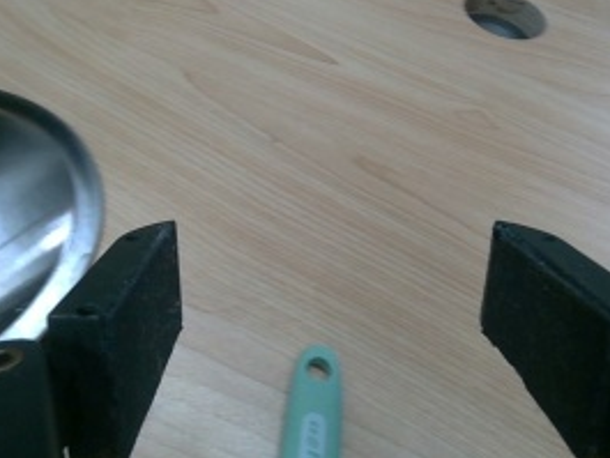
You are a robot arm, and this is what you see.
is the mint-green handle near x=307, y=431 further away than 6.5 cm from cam Yep
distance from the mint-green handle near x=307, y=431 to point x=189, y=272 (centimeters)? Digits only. 6.7
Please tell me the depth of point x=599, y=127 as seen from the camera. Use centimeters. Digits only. 25.0
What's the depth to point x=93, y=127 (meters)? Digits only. 0.208
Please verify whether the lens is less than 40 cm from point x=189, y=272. Yep
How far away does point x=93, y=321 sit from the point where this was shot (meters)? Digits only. 0.066
